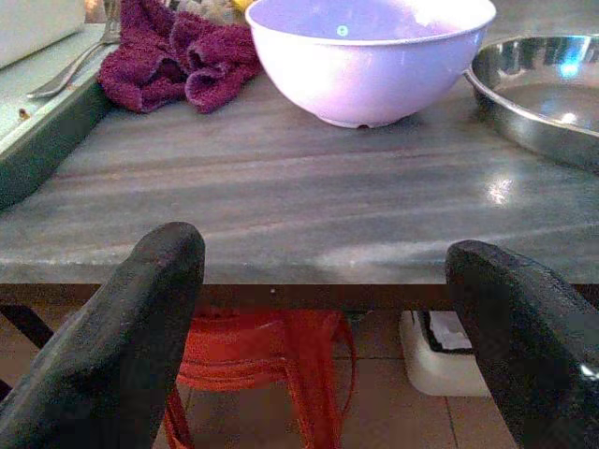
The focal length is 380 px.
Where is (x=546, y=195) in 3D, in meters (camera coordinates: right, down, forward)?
(0.114, -0.012, 0.173)

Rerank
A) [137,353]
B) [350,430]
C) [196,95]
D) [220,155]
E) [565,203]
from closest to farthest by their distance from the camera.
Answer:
[137,353] < [565,203] < [220,155] < [196,95] < [350,430]

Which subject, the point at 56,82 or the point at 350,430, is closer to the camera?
the point at 56,82

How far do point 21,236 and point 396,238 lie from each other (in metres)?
0.174

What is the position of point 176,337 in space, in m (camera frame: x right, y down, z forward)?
(-0.027, 0.025, 0.080)

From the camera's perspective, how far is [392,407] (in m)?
0.795

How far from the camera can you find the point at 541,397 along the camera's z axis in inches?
2.49

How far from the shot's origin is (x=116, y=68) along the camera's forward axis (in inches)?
9.94

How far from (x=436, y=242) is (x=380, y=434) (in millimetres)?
747

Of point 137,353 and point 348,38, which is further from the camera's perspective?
point 348,38

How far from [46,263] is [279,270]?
0.339 ft

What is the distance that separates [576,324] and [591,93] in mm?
234

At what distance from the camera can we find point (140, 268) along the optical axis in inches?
2.82

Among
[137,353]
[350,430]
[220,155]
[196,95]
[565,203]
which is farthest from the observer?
[350,430]

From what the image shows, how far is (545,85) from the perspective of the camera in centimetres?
23.9

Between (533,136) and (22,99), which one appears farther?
(22,99)

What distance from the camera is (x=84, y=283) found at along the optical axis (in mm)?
164

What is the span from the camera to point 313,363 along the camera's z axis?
472 mm

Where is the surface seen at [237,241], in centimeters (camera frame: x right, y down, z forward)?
(-2.8, 0.9, 16.4)

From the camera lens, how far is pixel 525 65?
9.53 inches

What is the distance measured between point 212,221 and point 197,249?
84 mm

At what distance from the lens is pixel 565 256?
0.147m

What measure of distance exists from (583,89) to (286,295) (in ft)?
0.744
